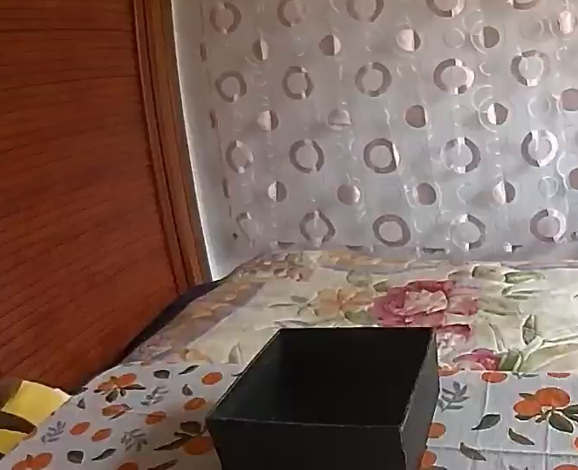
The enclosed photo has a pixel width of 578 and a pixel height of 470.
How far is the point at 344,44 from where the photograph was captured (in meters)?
2.152

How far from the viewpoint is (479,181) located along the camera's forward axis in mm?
2085

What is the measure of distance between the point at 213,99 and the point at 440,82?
1017mm

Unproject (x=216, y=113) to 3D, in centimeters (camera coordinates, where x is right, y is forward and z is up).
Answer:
(-34.8, 244.9, 56.5)

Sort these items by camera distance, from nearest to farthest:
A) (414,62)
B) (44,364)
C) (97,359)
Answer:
(44,364)
(97,359)
(414,62)

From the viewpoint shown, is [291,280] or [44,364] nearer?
[44,364]

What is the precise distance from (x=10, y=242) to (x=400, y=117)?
1595mm

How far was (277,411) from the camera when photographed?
15.61 inches

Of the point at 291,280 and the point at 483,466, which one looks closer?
the point at 483,466

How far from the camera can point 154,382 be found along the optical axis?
1.695 ft

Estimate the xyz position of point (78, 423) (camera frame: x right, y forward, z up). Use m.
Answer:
(-0.209, 0.464, -0.165)

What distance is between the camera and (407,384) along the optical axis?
385mm

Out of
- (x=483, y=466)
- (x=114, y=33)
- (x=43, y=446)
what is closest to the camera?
(x=483, y=466)

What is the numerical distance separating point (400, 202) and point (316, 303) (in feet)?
3.327

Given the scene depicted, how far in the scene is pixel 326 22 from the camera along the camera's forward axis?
215.6 centimetres

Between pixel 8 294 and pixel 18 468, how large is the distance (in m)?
0.664

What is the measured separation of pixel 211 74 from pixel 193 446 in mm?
2229

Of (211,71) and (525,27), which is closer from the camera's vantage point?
(525,27)

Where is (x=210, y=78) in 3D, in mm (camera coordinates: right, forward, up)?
(-383, 2412, 725)

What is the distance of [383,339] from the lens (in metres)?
0.394

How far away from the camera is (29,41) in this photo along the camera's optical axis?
1.042 m

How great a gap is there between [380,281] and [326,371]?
1040 mm

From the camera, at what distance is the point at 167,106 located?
150.4 cm
